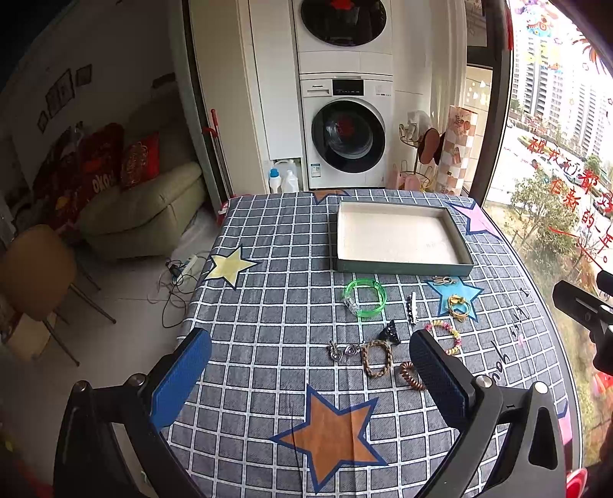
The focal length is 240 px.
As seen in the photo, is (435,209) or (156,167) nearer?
(435,209)

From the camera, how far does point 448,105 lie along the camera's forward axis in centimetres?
102.7

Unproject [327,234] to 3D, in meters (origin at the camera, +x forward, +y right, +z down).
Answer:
(0.538, 0.042, -0.063)

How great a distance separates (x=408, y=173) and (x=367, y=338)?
5.056 ft

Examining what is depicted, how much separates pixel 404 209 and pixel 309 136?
3.679ft

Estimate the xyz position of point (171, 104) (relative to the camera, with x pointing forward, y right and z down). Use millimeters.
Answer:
(1108, -906, -1042)

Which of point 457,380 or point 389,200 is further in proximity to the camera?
point 389,200

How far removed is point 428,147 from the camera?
1151mm

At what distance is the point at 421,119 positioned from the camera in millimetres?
1144

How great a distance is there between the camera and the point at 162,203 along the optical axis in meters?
0.971

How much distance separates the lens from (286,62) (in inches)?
41.14

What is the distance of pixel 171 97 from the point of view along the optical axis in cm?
108.4

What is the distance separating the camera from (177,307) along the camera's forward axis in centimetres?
108.4

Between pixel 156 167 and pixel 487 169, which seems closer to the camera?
pixel 487 169

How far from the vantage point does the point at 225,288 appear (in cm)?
44.7

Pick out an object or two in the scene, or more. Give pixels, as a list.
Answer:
- pink-yellow bead bracelet (446, 335)
- brown coil hair tie (411, 376)

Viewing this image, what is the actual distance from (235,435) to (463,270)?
1.636ft

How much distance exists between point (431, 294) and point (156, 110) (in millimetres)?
1859
